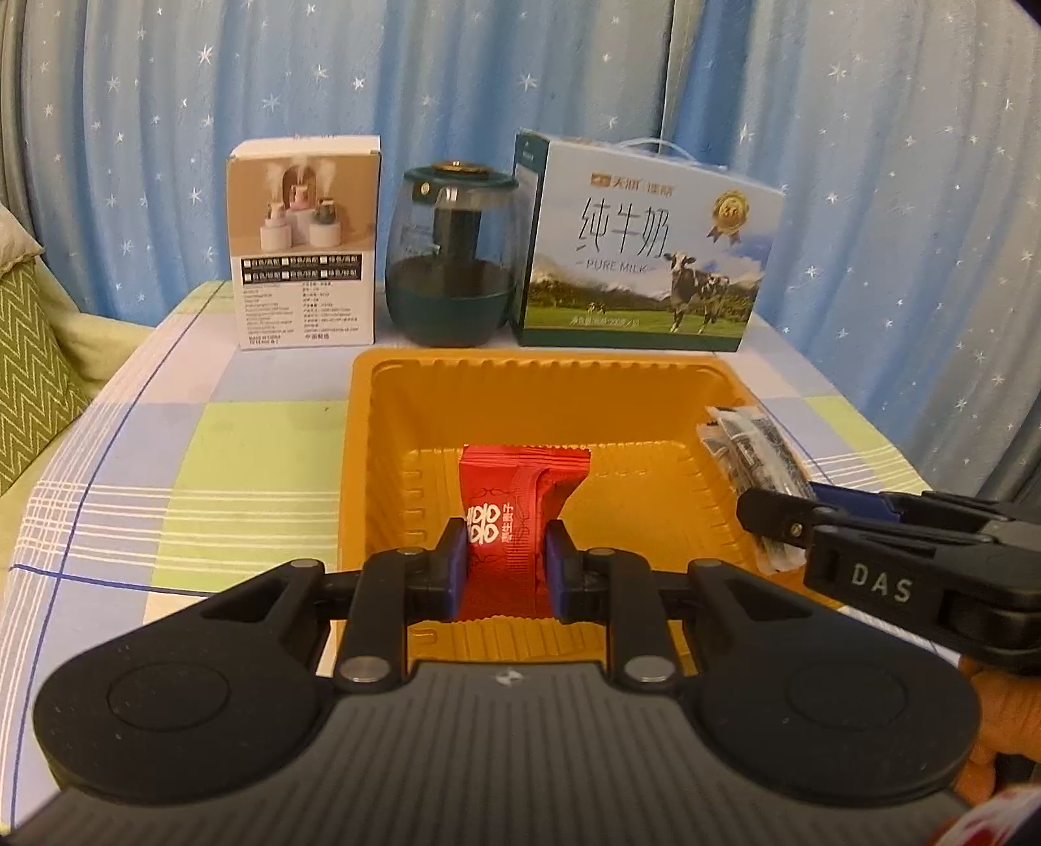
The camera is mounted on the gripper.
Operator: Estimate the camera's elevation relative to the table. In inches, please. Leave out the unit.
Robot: 9
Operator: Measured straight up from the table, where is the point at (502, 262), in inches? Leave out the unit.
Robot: 3
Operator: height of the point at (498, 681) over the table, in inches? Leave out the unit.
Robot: 7
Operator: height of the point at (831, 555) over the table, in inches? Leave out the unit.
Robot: 6
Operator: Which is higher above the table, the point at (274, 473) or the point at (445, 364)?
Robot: point at (445, 364)
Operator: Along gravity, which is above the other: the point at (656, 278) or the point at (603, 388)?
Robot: point at (656, 278)
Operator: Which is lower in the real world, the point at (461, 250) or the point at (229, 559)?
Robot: point at (229, 559)
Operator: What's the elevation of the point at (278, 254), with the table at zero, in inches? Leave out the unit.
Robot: 4
